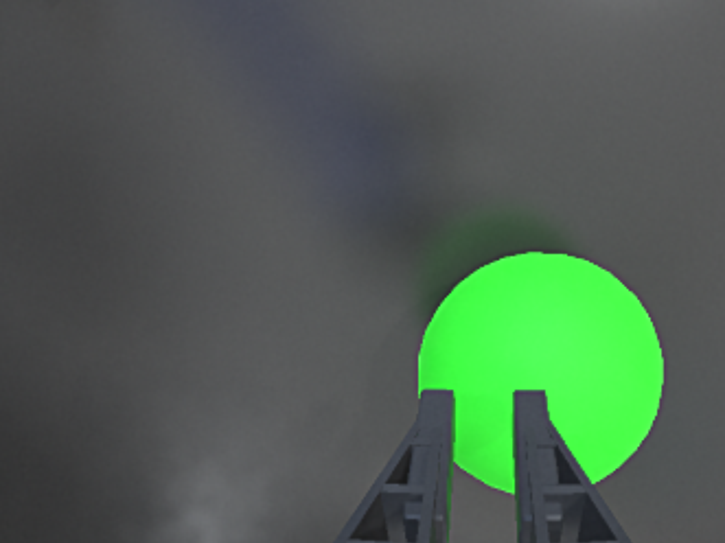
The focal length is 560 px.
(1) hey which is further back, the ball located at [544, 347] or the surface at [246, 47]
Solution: Farther: the surface at [246, 47]
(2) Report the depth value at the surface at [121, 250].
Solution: That's 18.2 cm.
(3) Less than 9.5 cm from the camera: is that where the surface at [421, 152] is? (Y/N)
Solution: N
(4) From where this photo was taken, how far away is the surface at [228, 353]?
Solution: The surface at [228, 353] sits about 18.8 cm away.
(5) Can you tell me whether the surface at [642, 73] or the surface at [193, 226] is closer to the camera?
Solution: The surface at [642, 73], I think.
